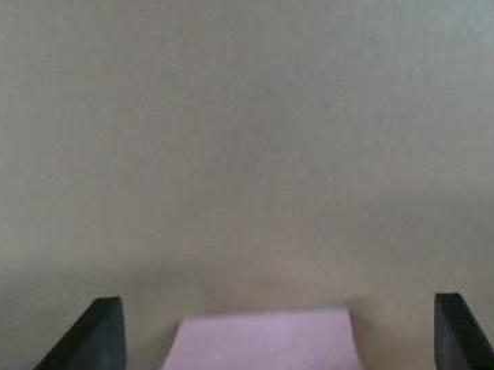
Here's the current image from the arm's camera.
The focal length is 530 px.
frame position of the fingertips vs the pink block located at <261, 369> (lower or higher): higher
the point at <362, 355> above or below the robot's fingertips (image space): below
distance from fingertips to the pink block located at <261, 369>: 0.020 m
